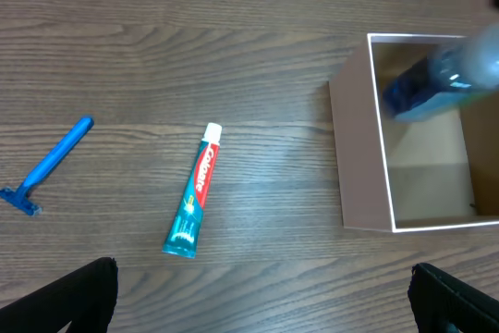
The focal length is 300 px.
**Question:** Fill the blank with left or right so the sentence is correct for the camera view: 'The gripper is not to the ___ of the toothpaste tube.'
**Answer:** left

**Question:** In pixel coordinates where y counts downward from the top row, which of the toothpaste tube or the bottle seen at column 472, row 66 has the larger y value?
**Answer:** the toothpaste tube

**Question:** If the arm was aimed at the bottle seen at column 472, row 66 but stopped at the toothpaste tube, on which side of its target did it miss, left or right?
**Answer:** left

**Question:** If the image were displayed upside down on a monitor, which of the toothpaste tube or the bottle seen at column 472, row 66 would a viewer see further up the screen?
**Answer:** the toothpaste tube

